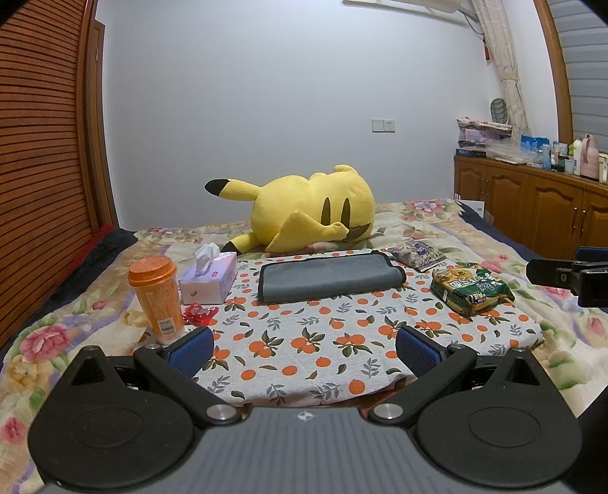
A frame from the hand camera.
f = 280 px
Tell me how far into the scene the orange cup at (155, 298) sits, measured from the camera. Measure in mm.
About 388 mm from the camera.
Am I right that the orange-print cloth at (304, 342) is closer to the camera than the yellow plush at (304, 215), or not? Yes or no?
Yes
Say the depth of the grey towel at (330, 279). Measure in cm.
Roughly 58 cm.
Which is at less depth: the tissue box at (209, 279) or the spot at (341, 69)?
It's the tissue box at (209, 279).
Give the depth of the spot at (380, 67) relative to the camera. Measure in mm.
I'd say 1596 mm.
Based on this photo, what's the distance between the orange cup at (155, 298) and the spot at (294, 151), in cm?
That's roughly 162 cm.
